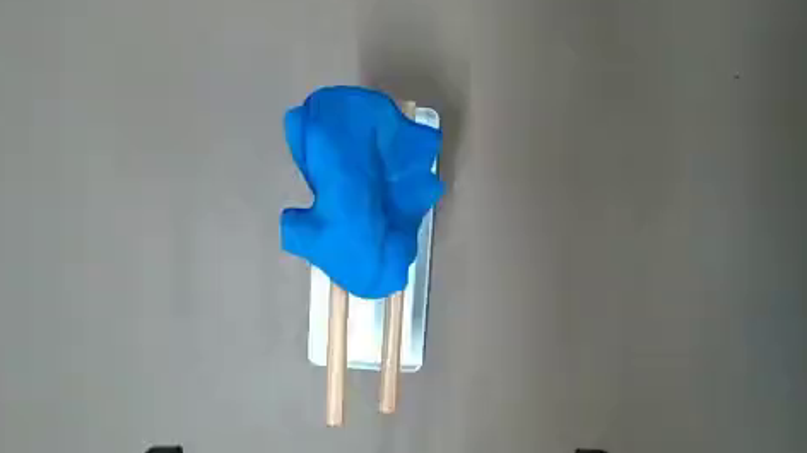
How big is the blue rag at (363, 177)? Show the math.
Real size ≈ 13.5 cm
Edge pixels: (358, 294), (368, 89)
Size in the image = sqrt((368 - 358)^2 + (294 - 89)^2) = 205 px
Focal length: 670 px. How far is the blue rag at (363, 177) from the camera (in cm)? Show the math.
Distance from the camera = focal length * real size / size in the image = 670 * 13.5 / 205 = 44.1 cm
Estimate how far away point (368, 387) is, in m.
0.624
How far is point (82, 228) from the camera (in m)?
0.607
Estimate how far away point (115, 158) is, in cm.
59.7
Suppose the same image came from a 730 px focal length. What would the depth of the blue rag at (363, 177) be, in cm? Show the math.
Distance from the camera = focal length * real size / size in the image = 730 * 13.5 / 205 = 48.1 cm
